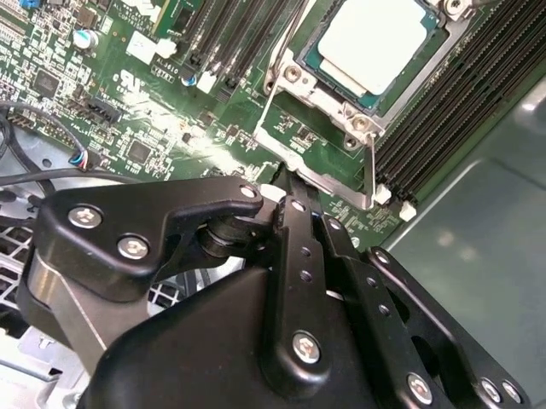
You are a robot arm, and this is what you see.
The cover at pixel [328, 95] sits 0.182m from the camera.
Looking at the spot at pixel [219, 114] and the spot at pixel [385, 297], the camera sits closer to the spot at pixel [385, 297].
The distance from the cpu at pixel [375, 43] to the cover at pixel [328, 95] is 0.034m.
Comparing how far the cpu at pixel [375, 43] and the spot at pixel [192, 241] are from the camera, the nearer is the spot at pixel [192, 241].
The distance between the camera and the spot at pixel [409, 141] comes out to 0.195m.
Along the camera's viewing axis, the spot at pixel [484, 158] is 0.192m out.
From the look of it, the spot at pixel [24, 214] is 0.224m from the camera.
